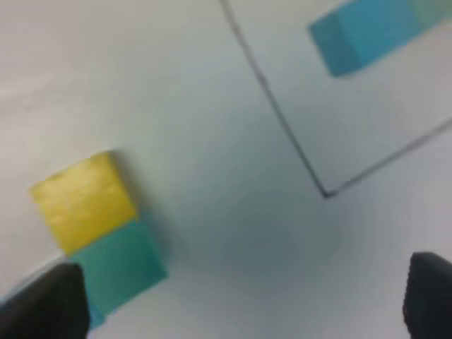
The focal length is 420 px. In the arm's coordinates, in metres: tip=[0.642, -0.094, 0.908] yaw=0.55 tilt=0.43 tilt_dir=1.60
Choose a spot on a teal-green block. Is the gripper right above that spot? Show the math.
Teal-green block: at (121, 271)
Where the gripper would land: (178, 217)
Offset right in the image ≈ -0.034 m
Offset up in the image ≈ -0.024 m
Image right, in the arm's axes = (cos(yaw), sin(yaw)) = (cos(0.55), sin(0.55)) = (0.853, 0.523)
Image up, in the arm's axes = (-sin(yaw), cos(yaw)) = (-0.523, 0.853)
Move = offset right × image right + offset up × image up = -0.034 × (0.853, 0.523) + (-0.024) × (-0.523, 0.853) = (-0.016, -0.038) m
New position = tip + move = (0.642, -0.094) + (-0.016, -0.038) = (0.626, -0.132) m
Distance to move = √((-0.016)² + (-0.038)²) = 0.041 m
Lined up (within 0.02 m)? 0.041 ≥ 0.02, so no
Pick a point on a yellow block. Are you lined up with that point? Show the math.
Yellow block: at (83, 200)
Where the gripper would land: (178, 217)
Offset right in the image ≈ -0.054 m
Offset up in the image ≈ 0.014 m
Image right, in the arm's axes = (cos(yaw), sin(yaw)) = (cos(0.55), sin(0.55)) = (0.853, 0.523)
Image up, in the arm's axes = (-sin(yaw), cos(yaw)) = (-0.523, 0.853)
Move = offset right × image right + offset up × image up = -0.054 × (0.853, 0.523) + 0.014 × (-0.523, 0.853) = (-0.053, -0.016) m
New position = tip + move = (0.642, -0.094) + (-0.053, -0.016) = (0.589, -0.110) m
Distance to move = √((-0.053)² + (-0.016)²) = 0.055 m
Lined up (within 0.02 m)? 0.055 ≥ 0.02, so no
